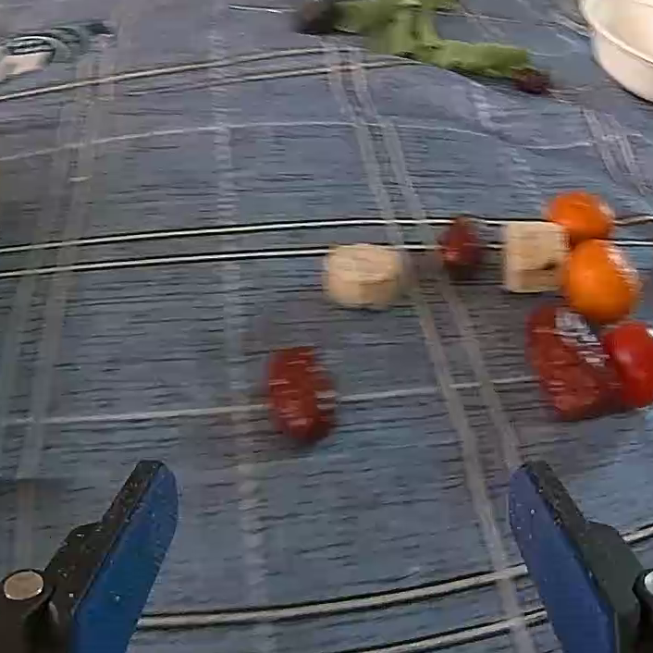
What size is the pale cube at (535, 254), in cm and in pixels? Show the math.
Actual size ≈ 2.9 cm
Endpoints: (535, 221), (535, 293)
Size in pixels = 293 − 221 = 72 px
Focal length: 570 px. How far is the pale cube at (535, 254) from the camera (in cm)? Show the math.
Depth = focal length × actual size / size in pixels = 570 × 2.9 / 72 = 23.0 cm
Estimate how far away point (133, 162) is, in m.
0.26
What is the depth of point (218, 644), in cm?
12.9
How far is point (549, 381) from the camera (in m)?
0.18
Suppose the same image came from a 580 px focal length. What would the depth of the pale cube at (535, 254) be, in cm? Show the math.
Depth = focal length × actual size / size in pixels = 580 × 2.9 / 72 = 23.4 cm
